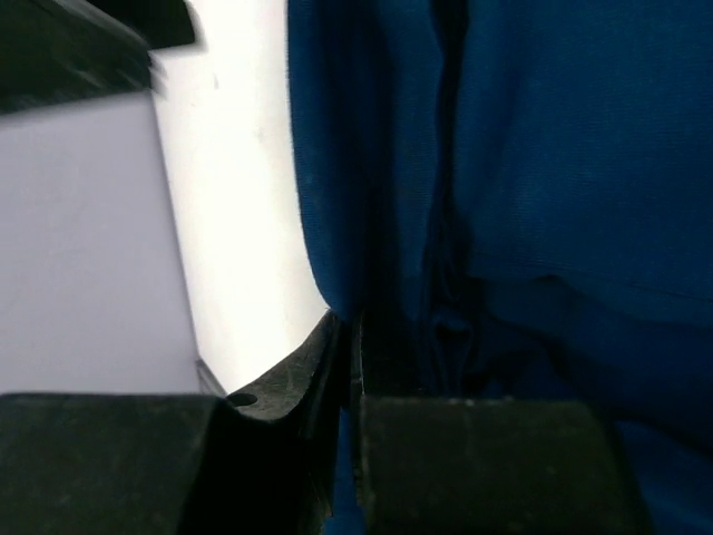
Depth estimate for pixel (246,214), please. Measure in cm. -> 30.1cm
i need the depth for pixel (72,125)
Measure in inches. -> 17.6in
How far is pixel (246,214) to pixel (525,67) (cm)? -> 23.1cm
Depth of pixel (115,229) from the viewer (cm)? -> 49.1cm
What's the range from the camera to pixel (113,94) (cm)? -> 9.8cm
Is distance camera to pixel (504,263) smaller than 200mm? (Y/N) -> Y
